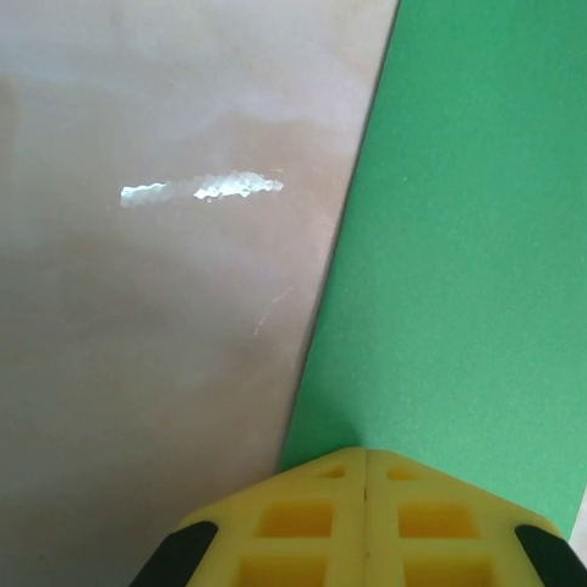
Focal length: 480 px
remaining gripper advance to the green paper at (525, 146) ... 4.1 cm
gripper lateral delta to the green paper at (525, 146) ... right by 3.5 cm
